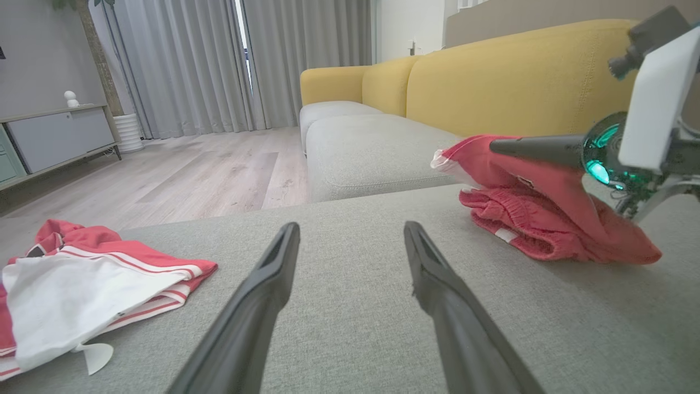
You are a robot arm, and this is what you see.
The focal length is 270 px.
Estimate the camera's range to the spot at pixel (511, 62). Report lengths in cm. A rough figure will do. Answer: Depth: 77 centimeters.
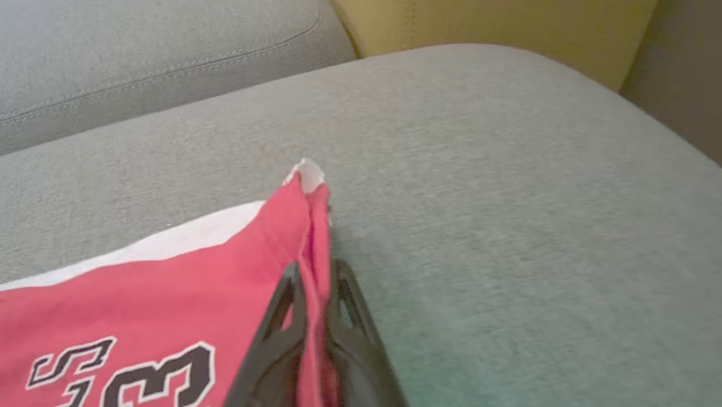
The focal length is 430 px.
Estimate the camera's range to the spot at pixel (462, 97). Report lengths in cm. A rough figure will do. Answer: Depth: 27 centimeters.
